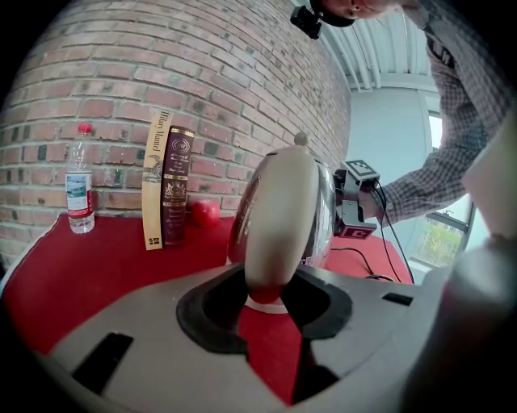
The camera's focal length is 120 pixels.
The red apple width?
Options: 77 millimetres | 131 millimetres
77 millimetres
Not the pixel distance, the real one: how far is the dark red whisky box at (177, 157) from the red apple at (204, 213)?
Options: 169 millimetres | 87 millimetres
169 millimetres
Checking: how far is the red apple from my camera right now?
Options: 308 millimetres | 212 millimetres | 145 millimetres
308 millimetres
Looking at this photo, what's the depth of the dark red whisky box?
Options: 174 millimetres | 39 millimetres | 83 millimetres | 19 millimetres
174 millimetres
